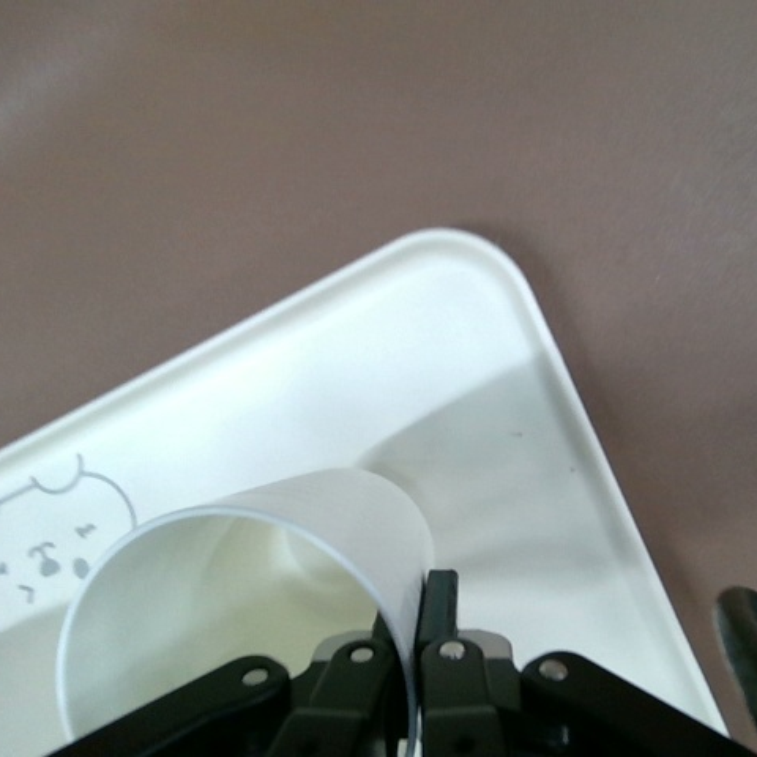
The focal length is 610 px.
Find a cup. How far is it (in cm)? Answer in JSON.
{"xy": [273, 568], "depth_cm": 19.4}
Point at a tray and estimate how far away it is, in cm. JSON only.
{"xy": [413, 369], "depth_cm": 21.4}
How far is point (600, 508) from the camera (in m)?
0.20
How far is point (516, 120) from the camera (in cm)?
20.3
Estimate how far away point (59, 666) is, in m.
0.13
